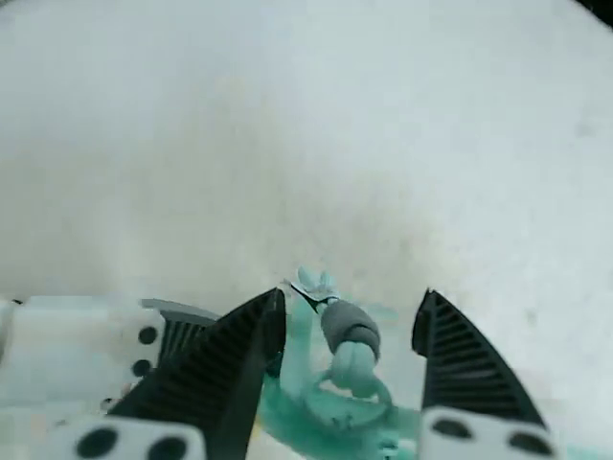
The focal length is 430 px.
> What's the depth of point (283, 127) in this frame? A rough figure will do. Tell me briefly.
The range from the camera to point (283, 127) is 35 centimetres.
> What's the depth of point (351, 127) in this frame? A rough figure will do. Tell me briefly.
The range from the camera to point (351, 127) is 35 centimetres.
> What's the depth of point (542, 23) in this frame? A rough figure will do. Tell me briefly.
The range from the camera to point (542, 23) is 38 centimetres.
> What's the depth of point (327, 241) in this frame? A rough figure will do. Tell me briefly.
The range from the camera to point (327, 241) is 33 centimetres.
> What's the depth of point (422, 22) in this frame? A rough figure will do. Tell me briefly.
The range from the camera to point (422, 22) is 38 centimetres.
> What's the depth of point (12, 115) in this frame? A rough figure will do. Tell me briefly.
The range from the camera to point (12, 115) is 35 centimetres.
